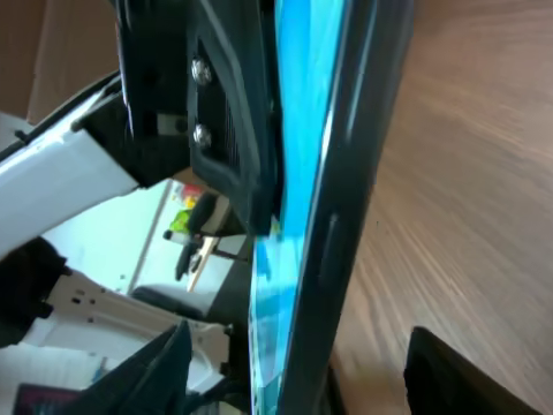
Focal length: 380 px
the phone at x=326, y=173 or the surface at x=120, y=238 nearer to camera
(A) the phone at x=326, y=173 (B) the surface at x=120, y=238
A
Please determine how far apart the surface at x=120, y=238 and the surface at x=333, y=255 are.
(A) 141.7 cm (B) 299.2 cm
B
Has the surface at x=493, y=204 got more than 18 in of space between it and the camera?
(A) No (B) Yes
A
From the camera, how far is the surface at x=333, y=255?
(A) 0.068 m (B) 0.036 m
A
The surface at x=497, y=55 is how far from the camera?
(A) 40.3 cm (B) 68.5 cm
A
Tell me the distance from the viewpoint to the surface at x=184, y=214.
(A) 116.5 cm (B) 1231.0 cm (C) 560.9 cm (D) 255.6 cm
D
